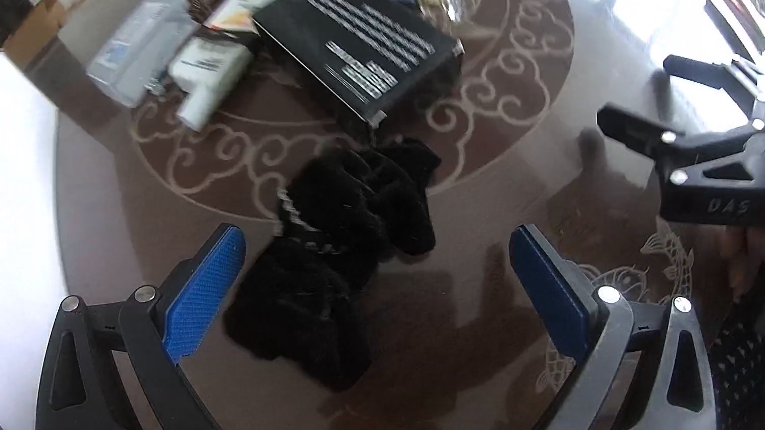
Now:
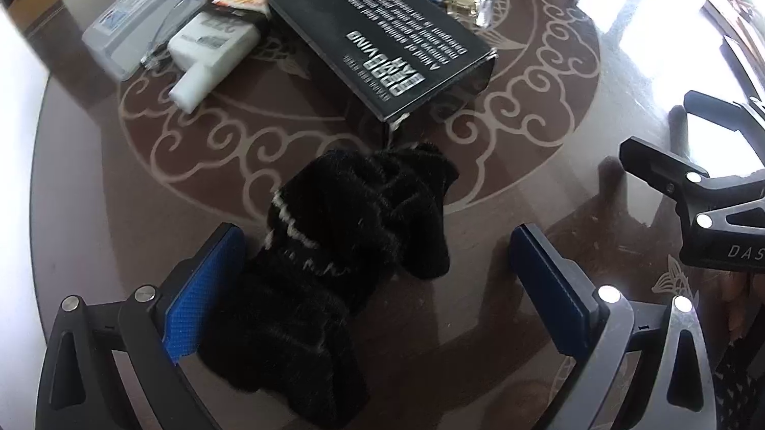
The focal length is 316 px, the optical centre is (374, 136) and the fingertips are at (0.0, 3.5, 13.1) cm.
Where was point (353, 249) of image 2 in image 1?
[342, 229]
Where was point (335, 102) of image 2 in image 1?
[326, 106]
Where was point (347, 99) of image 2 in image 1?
[334, 104]
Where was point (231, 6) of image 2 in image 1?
[222, 28]
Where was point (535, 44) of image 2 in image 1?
[508, 28]
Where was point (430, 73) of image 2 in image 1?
[404, 75]
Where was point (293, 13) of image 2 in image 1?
[277, 30]
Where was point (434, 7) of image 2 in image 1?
[404, 10]
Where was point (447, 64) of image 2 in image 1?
[419, 64]
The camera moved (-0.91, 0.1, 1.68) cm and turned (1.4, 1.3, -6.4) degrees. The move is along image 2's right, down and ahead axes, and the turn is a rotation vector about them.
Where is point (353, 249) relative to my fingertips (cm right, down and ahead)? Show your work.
Same point in image 1: (342, 229)
Lens distortion: small
With the camera's turn undone = (342, 229) rotated by (-1.4, -1.3, 6.4) degrees = (324, 233)
Disparity in x = 324 - 353 = -29 px
Pixels from centre = 324 - 374 = -50 px
Depth = (focal length * move right - pixels from centre * move ahead) / disparity = (316 * (-0.91) - (-50) * 1.68) / (-29) = (-287.56 - (-84)) / (-29) = -203.56 / (-29) = 7.0 cm
Right of the camera: about -0.5 cm
Down from the camera: about 2.7 cm
From the fingertips = (right, down, depth) - fingertips = (-0.5, 2.7, 7.0) - (0.0, 3.5, 13.1) = (-0.5, -0.8, -6.1) cm
Between the fingers? no
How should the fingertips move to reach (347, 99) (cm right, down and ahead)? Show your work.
Same point in image 1: (334, 104)
Lens distortion: small
With the camera's turn undone = (334, 104) rotated by (-1.4, -1.3, 6.4) degrees = (330, 107)
Disparity in x = 330 - 347 = -17 px
Pixels from centre = 330 - 374 = -44 px
Depth = (focal length * move right - pixels from centre * move ahead) / disparity = (316 * (-0.91) - (-44) * 1.68) / (-17) = (-287.56 - (-73.92)) / (-17) = -213.64 / (-17) = 12.6 cm
Right of the camera = (x - centre x) * depth / focal length = (347 - 374) * 12.6 / 316 = -1.1 cm
Down from the camera = (y - centre y) * depth / focal length = (99 - 136) * 12.6 / 316 = -1.5 cm
From the fingertips = (right, down, depth) - fingertips = (-1.1, -1.5, 12.6) - (0.0, 3.5, 13.1) = (-1.1, -5.0, -0.5) cm
Between the fingers? no
